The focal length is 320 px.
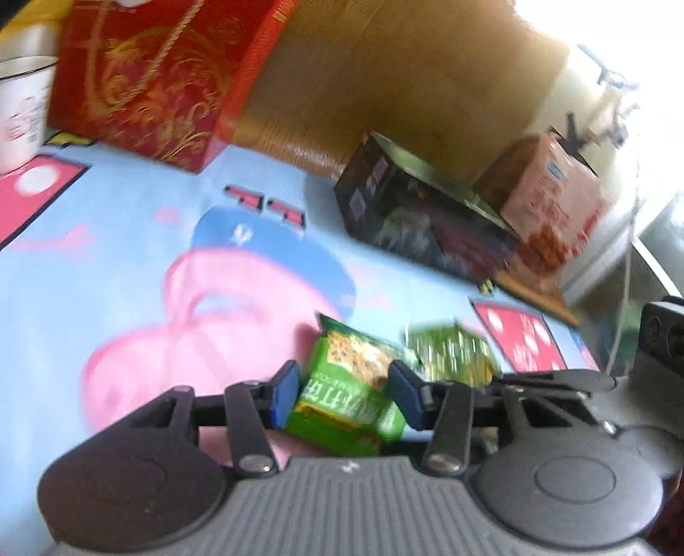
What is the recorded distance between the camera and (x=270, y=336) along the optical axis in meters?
0.175

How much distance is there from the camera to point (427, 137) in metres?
0.388

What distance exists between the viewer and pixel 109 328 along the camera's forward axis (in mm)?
123

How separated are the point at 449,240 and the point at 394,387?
221 mm

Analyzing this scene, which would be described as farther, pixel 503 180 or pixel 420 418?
pixel 503 180

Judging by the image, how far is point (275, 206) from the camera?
0.877ft

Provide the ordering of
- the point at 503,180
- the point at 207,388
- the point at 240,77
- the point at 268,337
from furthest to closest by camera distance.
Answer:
the point at 503,180
the point at 240,77
the point at 268,337
the point at 207,388

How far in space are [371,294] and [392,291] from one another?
2.6 centimetres

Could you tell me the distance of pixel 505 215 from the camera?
0.444 metres

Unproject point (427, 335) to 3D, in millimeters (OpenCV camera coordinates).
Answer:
(60, 32, 243)

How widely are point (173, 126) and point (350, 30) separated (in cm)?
22.1

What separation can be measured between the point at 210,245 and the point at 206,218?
29mm

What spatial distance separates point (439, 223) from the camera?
30.0 cm

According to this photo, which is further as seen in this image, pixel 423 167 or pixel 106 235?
pixel 423 167

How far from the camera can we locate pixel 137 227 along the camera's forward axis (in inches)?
6.70

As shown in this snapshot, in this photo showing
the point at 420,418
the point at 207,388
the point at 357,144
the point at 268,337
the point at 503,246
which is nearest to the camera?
the point at 420,418

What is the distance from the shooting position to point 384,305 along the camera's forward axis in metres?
0.251

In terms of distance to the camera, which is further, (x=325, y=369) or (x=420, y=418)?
(x=325, y=369)

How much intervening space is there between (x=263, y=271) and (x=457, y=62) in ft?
1.128

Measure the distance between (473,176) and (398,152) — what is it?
18.5 cm

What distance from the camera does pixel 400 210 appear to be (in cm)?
28.3

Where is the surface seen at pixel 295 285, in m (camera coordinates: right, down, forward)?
(-0.037, -0.006, 0.213)

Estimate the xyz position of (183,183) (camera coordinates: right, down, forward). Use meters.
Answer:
(-0.137, -0.091, 0.224)
